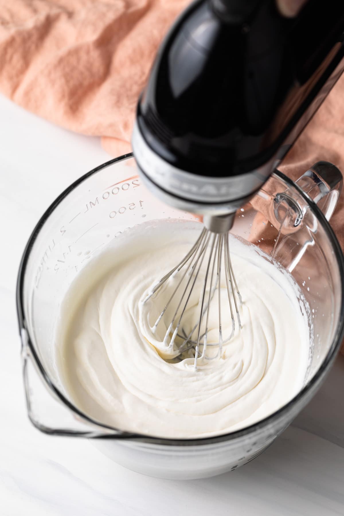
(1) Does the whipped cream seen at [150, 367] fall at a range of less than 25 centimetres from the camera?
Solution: Nope
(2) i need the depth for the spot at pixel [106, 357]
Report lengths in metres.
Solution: Approximately 0.520 metres
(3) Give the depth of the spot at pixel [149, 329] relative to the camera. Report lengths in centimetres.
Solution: Approximately 53.0 centimetres
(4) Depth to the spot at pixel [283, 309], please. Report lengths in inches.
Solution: Approximately 21.6 inches
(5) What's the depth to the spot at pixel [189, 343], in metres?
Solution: Approximately 0.544 metres
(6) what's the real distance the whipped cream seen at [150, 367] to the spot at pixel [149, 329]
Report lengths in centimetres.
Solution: Approximately 2.9 centimetres
